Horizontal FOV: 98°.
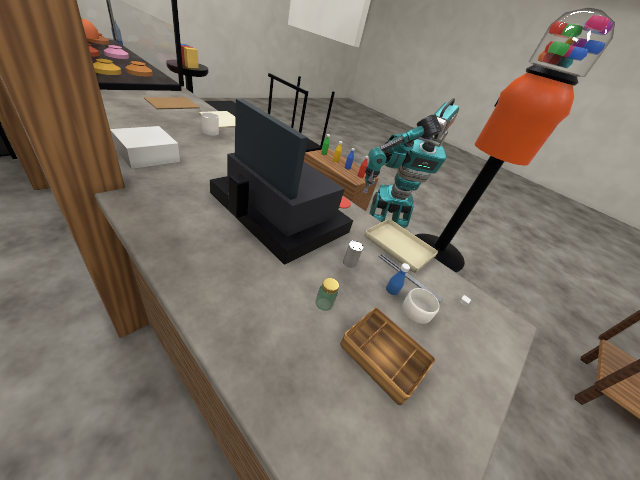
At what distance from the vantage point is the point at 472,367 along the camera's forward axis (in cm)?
84.9

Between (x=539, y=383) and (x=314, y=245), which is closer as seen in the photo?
(x=314, y=245)

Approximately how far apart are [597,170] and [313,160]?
18.305 ft

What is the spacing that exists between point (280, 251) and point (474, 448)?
2.531ft

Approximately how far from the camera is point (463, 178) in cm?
493.2

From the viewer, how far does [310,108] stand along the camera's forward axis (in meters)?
6.304

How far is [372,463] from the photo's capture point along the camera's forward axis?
60.7cm

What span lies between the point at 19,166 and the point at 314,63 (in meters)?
5.954

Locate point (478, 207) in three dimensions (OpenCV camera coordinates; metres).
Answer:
(2.367, -0.485, 4.113)

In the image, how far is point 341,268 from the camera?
1.061 m

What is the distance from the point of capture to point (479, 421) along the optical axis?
727mm

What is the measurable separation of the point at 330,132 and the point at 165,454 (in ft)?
16.876

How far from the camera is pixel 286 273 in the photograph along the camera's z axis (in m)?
0.981

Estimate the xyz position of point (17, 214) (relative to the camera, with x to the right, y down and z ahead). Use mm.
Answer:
(-2362, -199, 2150)

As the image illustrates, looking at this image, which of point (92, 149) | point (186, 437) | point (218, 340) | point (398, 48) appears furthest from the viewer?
point (398, 48)

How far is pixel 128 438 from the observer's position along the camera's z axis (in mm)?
1284

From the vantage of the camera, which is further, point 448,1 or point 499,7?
point 448,1

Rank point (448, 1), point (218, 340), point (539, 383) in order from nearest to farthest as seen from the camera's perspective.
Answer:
point (218, 340), point (539, 383), point (448, 1)

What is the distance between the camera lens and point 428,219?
3.503 metres

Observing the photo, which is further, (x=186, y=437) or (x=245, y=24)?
(x=245, y=24)

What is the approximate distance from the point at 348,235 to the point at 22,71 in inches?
45.93

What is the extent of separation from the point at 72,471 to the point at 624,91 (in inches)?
300.45

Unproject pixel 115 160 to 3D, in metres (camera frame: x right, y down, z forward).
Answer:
(-0.794, -0.309, 1.070)
